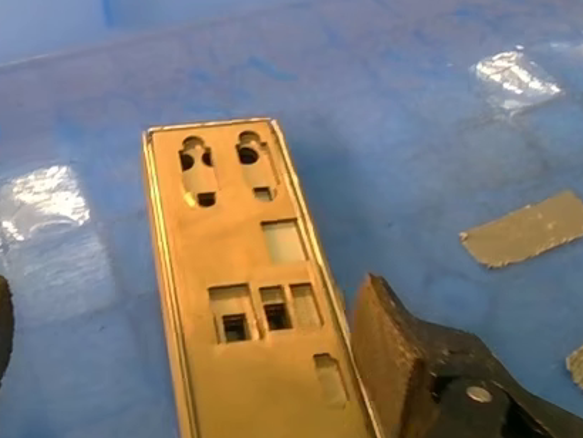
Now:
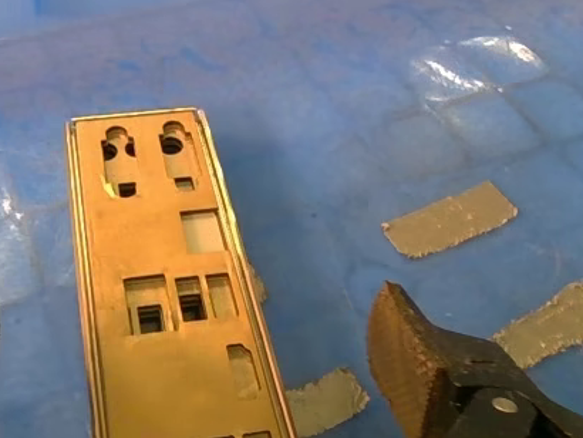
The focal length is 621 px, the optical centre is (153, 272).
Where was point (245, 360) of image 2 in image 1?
[332, 369]
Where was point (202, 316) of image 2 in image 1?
[287, 325]
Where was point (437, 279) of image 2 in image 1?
[518, 290]
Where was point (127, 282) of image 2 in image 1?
[211, 291]
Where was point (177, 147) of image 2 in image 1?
[253, 157]
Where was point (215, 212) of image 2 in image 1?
[294, 222]
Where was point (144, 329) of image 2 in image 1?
[229, 337]
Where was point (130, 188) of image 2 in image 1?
[209, 198]
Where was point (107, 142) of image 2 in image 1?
[184, 152]
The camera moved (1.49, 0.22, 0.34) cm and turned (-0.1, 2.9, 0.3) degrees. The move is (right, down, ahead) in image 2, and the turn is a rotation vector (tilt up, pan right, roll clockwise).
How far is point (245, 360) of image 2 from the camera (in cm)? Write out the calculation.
Same point in image 1: (332, 369)
Lens distortion: small
With the camera's turn undone = (332, 369) rotated by (0.1, -2.9, -0.3) degrees = (299, 366)
Shift in x = 299 − 245 = 54 px
Pixels from centre = 299 − 153 = 146 px
Depth = (focal length × move right − pixels from centre × move ahead) ÷ shift = (621 × 1.49 − 146 × 0.34) ÷ 54 = (925.29 − 49.64) ÷ 54 = 875.65 ÷ 54 = 16.2 cm
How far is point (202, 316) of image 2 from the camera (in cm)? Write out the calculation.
Same point in image 1: (287, 325)
Lens distortion: small
With the camera's turn undone = (287, 325) rotated by (0.1, -2.9, -0.3) degrees = (255, 323)
Shift in x = 255 − 202 = 53 px
Pixels from centre = 255 − 153 = 102 px
Depth = (focal length × move right − pixels from centre × move ahead) ÷ shift = (621 × 1.49 − 102 × 0.34) ÷ 53 = (925.29 − 34.68) ÷ 53 = 890.61 ÷ 53 = 16.8 cm
